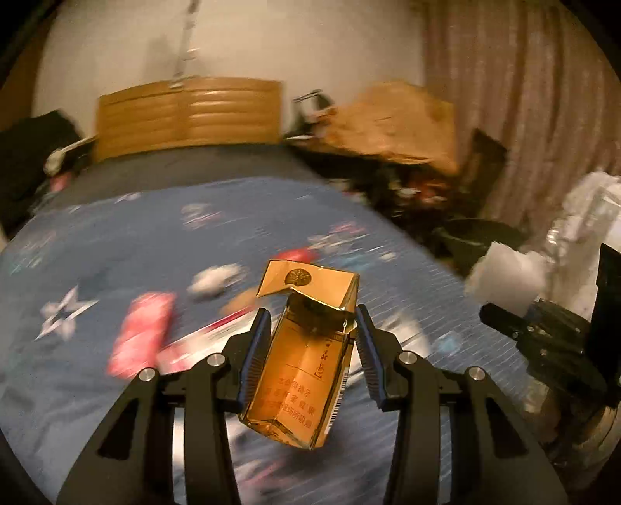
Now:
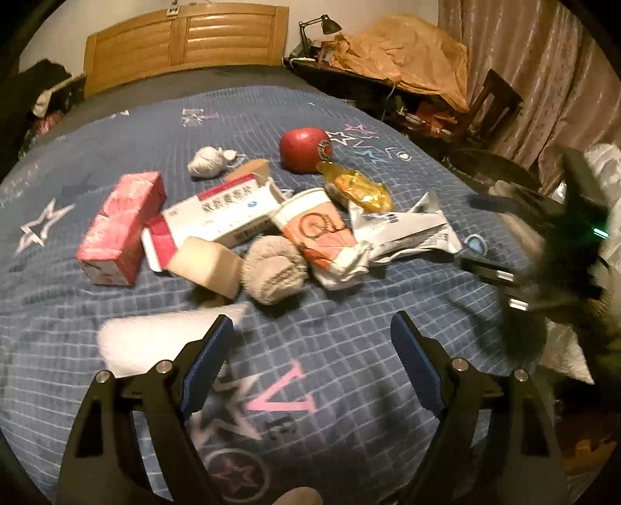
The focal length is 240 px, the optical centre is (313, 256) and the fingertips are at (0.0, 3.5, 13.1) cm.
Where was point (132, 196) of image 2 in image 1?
[150, 318]
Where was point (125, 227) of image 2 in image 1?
[147, 348]
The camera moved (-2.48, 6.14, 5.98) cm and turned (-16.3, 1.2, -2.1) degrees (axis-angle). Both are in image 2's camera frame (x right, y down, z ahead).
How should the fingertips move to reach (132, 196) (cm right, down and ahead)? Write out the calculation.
Match in image 1: (150, 318)
Lens distortion: too large to triangulate
Depth by eye ≈ 18.5 cm
Right of the camera ≈ -18.2 cm
Down from the camera ≈ -6.1 cm
Offset = (right, down, depth) − fingertips = (-18.2, -6.1, 18.5) − (0.0, 3.5, 13.1) = (-18.2, -9.6, 5.4) cm
Between the fingers? no
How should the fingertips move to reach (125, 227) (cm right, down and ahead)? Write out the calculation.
Match in image 1: (147, 348)
Lens distortion: too large to triangulate
Depth by eye ≈ 16.1 cm
Right of the camera ≈ -16.5 cm
Down from the camera ≈ -2.6 cm
Offset = (right, down, depth) − fingertips = (-16.5, -2.6, 16.1) − (0.0, 3.5, 13.1) = (-16.5, -6.1, 3.0) cm
Between the fingers? no
